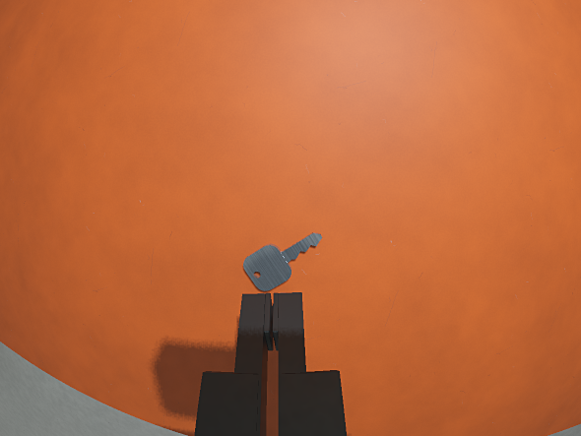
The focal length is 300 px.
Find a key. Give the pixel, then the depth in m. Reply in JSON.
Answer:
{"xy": [276, 262], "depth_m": 0.164}

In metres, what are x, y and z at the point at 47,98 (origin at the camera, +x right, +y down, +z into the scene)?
(-0.190, -0.094, 0.163)

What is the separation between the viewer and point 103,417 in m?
1.323

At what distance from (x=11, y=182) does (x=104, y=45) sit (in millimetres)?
148

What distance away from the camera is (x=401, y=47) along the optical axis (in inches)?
5.63

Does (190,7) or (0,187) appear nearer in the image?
(190,7)

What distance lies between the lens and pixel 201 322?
17.8 cm

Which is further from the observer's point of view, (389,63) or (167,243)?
(167,243)

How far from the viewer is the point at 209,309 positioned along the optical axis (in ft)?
0.578

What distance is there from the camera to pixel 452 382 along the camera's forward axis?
17.3 cm

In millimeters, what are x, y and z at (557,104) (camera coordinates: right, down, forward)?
(188, -82, 136)

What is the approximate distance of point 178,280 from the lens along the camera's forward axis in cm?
17.5

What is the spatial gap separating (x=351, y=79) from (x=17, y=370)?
9.234 ft

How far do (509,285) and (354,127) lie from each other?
0.492 feet

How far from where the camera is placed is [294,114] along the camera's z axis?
0.506 feet

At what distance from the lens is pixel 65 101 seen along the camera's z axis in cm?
16.2

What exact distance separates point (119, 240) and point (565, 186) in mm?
314
